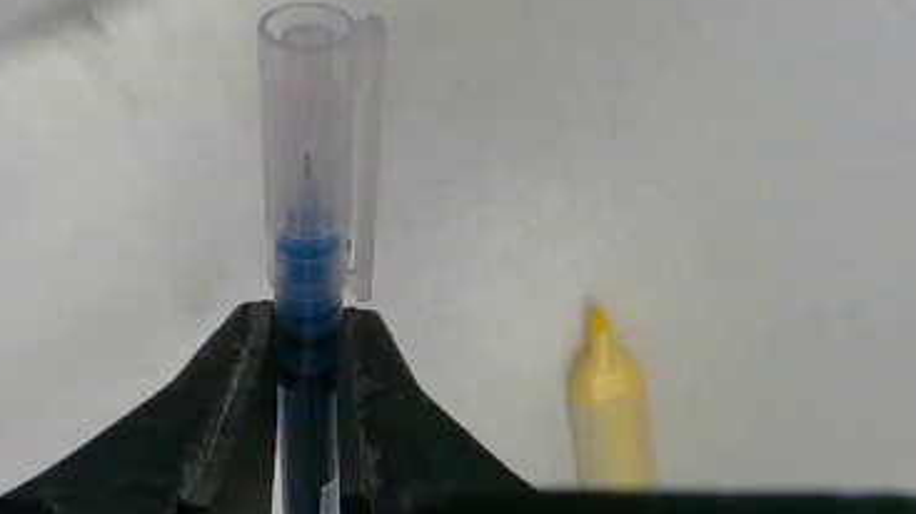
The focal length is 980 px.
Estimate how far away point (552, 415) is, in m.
0.33
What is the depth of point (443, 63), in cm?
30.9
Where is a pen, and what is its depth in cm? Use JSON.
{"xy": [315, 185], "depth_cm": 13.8}
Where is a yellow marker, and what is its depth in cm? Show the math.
Location: (610, 410)
Edge pixels: (569, 404), (644, 396)
Span in pixels = √((644 - 569)² + (404 - 396)²) = 75 px
Actual span ≈ 2.5 cm
Depth = focal length · actual span / span in pixels = 980 · 2.5 / 75 = 32.7 cm
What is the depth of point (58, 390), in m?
0.33
